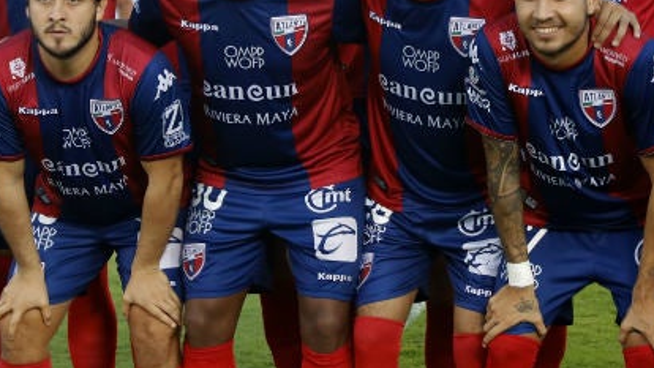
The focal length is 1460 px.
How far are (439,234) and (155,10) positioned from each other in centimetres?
124

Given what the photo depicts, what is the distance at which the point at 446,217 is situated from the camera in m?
4.96

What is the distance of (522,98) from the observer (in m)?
4.66

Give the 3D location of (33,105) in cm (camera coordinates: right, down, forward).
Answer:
(-96, -26, 487)

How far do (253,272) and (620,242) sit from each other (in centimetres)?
124

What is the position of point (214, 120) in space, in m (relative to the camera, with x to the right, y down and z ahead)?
(-0.38, -0.22, 5.02)

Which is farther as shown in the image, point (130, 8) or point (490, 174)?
point (130, 8)

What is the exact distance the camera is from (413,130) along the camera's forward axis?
494 cm

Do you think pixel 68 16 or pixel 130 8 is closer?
pixel 68 16

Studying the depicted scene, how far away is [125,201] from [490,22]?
4.53ft

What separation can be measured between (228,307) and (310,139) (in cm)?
63

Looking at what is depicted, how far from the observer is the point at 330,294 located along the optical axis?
4.88 m

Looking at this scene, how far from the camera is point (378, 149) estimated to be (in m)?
5.08

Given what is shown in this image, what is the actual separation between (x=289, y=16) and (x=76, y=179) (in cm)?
90

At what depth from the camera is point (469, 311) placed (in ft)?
15.9

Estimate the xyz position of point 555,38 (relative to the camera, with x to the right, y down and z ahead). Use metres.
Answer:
(0.71, -0.45, 4.49)

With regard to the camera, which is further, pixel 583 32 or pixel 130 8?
pixel 130 8

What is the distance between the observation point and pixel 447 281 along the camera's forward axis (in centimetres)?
519

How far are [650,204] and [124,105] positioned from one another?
5.68 ft

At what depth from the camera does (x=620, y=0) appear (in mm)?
5104

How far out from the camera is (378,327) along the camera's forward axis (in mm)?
4862
